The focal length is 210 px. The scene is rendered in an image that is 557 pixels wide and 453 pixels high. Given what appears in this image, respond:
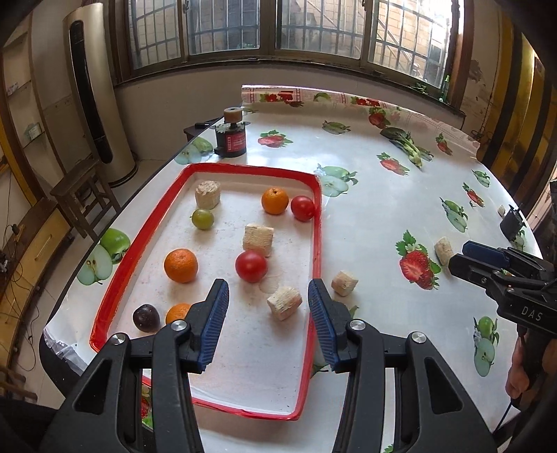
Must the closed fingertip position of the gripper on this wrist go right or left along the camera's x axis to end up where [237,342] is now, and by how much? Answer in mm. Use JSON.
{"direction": "left", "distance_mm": 27}

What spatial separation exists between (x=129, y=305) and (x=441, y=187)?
59.1 centimetres

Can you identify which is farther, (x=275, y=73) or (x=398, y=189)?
(x=275, y=73)

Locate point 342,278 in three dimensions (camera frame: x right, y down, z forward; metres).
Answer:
(0.074, 0.049, 0.198)

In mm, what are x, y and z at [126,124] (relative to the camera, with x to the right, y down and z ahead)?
(-1323, -973, 1514)

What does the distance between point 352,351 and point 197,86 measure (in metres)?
1.654

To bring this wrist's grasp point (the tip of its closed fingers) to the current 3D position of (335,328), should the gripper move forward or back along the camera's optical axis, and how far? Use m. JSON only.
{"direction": "back", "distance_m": 0.056}

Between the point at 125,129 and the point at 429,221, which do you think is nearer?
the point at 429,221

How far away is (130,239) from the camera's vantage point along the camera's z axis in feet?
0.804

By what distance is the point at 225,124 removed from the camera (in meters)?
0.375

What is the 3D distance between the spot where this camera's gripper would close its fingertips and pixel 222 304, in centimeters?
3.5

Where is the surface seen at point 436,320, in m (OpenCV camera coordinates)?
(0.199, 0.108, 0.177)

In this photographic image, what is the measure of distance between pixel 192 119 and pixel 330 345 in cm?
173.8

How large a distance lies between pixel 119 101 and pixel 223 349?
2134mm

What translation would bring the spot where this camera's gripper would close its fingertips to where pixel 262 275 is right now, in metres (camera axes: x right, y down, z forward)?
(-0.005, 0.011, 0.077)

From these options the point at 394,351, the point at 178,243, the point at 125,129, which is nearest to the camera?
the point at 394,351

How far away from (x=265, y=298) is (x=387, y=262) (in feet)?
0.512

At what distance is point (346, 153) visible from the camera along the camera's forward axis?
15.97 inches

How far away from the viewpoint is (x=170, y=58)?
1188 millimetres

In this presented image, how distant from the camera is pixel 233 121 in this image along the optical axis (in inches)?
13.41

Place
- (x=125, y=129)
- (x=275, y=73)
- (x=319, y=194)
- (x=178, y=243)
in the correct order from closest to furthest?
(x=178, y=243)
(x=319, y=194)
(x=275, y=73)
(x=125, y=129)

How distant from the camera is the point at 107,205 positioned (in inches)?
48.75

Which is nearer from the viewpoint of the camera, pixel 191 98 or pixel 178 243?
pixel 178 243

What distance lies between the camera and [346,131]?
492 millimetres

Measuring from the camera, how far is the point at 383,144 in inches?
18.10

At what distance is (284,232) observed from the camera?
262 millimetres

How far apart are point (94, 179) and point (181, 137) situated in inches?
32.32
